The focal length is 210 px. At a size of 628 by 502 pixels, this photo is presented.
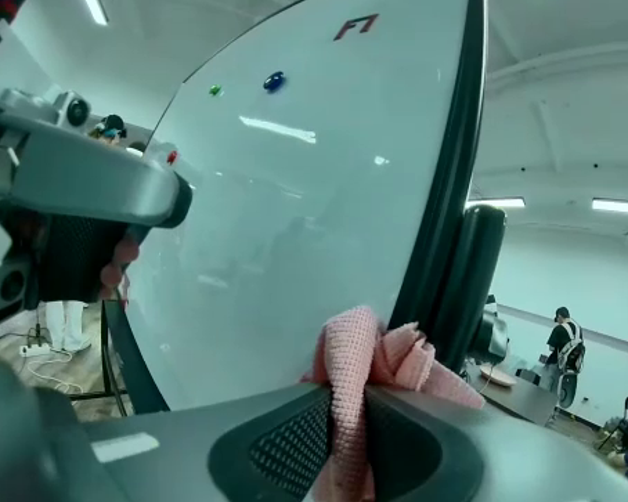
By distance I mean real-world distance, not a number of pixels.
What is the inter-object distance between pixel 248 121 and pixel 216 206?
0.381 feet

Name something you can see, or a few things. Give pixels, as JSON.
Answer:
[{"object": "whiteboard", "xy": [293, 205]}]

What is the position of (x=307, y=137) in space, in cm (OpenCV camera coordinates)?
(-0.8, -10.1, 18.0)

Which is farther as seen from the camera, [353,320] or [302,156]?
[302,156]

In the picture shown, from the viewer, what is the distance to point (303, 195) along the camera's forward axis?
0.559 feet

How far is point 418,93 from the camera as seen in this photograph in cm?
13.1

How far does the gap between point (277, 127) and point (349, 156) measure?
0.335 feet

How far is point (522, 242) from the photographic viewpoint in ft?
8.801

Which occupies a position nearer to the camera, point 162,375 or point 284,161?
point 284,161

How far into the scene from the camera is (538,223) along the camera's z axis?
98.05 inches

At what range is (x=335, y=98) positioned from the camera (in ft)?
0.572

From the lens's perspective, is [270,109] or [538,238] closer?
[270,109]

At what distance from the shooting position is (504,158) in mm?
2114

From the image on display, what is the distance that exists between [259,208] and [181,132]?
1.441 feet

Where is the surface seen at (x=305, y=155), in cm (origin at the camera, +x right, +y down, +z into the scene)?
(-0.9, -8.2, 17.7)

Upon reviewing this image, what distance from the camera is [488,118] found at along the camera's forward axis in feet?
5.853

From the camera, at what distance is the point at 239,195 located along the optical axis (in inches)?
8.57

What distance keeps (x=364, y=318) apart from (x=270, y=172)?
160 millimetres
